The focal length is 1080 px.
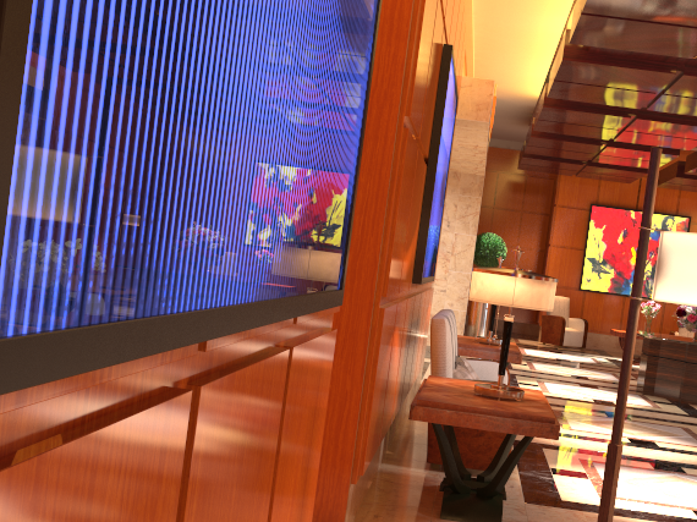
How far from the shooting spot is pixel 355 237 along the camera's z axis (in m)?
4.72

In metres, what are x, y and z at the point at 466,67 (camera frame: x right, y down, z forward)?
(1.32, -2.15, 12.07)

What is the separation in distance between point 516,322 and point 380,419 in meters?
18.6

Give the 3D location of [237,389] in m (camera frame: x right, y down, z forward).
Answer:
(-0.19, 0.22, 1.86)

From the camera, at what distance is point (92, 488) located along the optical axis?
3.85ft

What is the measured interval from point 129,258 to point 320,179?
44.0 inches

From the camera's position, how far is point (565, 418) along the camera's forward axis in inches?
390

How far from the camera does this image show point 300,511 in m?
2.86

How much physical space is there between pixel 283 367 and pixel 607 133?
12.6 metres

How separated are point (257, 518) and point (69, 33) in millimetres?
1554

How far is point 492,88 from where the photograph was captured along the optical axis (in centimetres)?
1079

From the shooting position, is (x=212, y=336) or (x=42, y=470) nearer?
(x=42, y=470)

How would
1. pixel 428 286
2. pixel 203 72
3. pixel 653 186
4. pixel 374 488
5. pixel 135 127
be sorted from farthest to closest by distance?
pixel 428 286, pixel 374 488, pixel 653 186, pixel 203 72, pixel 135 127

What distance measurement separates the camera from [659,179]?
1994 centimetres

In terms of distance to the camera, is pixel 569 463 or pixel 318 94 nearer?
pixel 318 94

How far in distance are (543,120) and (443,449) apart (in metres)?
9.11

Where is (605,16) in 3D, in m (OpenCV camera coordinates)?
(1.95, -1.85, 8.13)

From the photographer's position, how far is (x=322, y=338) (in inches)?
112

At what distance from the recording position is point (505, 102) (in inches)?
728

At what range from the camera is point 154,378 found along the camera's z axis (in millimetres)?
1435

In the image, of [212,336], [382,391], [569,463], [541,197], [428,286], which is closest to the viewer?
[212,336]

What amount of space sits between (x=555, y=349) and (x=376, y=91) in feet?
51.8
